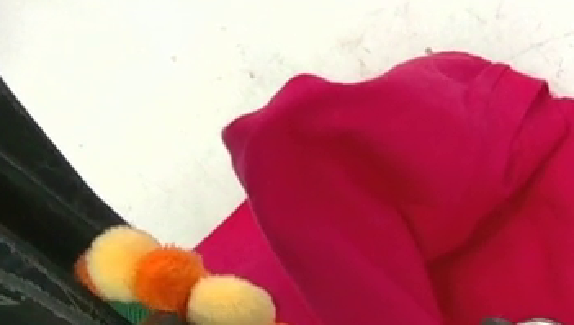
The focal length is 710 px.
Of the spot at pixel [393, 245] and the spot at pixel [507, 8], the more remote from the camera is the spot at pixel [507, 8].
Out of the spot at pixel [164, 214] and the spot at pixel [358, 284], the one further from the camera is the spot at pixel [164, 214].
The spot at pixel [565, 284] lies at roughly 32.5cm from the camera.
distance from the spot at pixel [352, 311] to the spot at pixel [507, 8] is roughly 20.4cm
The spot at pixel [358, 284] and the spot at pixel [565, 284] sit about 11.7cm from each other.
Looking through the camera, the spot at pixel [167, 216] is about 47.5cm away.
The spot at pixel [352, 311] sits 27.1cm from the camera.
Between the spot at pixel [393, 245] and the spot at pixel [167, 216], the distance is 21.7cm.
